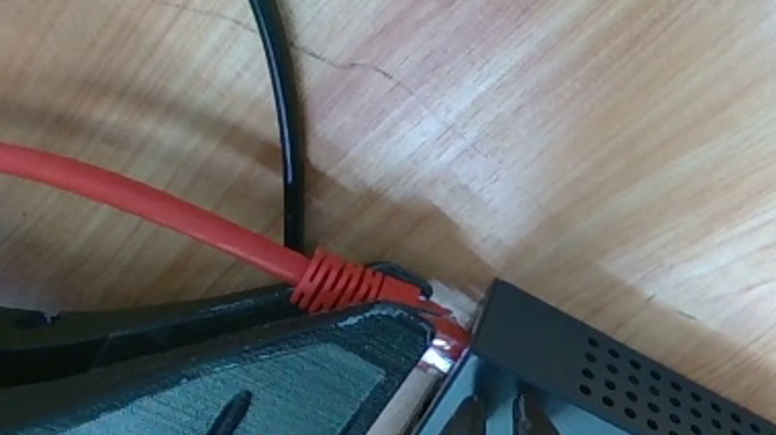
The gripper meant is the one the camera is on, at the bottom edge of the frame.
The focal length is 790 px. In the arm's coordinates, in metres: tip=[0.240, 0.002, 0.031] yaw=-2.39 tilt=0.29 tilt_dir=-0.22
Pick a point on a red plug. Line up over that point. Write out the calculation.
Red plug: pixel (354, 280)
Going straight down, the gripper lands at: (524, 335)
Gap right in the image ≈ -0.032 m
Gap up in the image ≈ 0.018 m
Image right, in the arm's axes = (cos(yaw), sin(yaw)) = (cos(-2.39), sin(-2.39)) = (-0.731, -0.683)
Image up, in the arm's axes = (-sin(yaw), cos(yaw)) = (0.683, -0.731)
Move = gap right × image right + gap up × image up = -0.032 × (-0.731, -0.683) + 0.018 × (0.683, -0.731) = (0.036, 0.009) m
Goal = tip + move = (0.240, 0.002) + (0.036, 0.009) = (0.276, 0.011) m
Distance to move = √(0.036² + 0.009²) = 0.037 m
Lined up before the move (within 0.02 m)? 0.037 ≥ 0.02, so no
